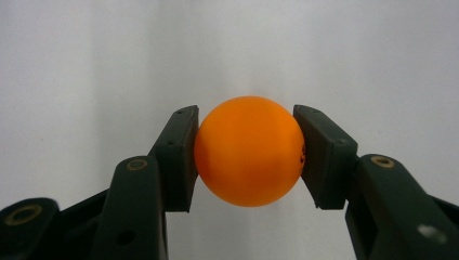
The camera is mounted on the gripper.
How wide must the gripper open to fit around the orange ball at (249,143) in cm? Number only.
3.9
